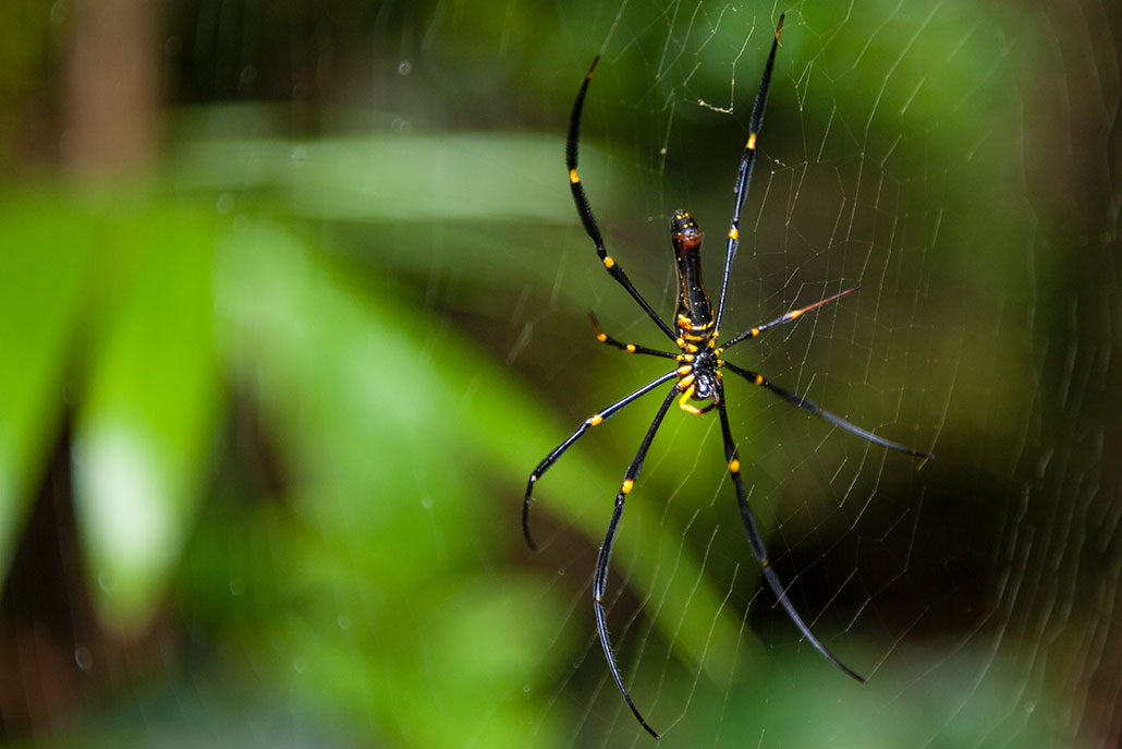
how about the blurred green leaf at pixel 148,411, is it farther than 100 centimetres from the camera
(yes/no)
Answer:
no
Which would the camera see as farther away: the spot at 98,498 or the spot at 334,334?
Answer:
the spot at 334,334
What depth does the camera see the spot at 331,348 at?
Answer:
64 centimetres
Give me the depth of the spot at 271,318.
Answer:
63 centimetres
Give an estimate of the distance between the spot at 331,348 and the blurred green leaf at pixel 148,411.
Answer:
11 centimetres
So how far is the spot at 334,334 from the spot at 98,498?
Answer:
16 centimetres
